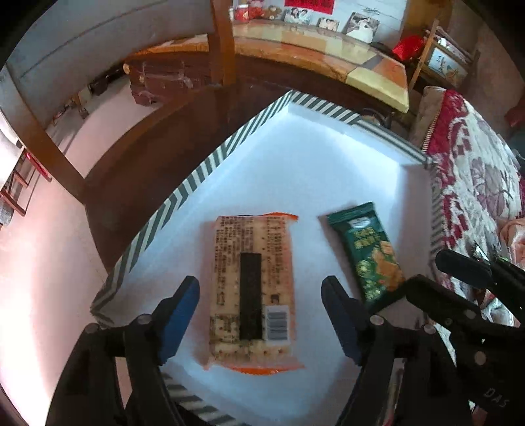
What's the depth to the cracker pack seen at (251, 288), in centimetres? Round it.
13
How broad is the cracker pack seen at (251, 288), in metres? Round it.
0.05
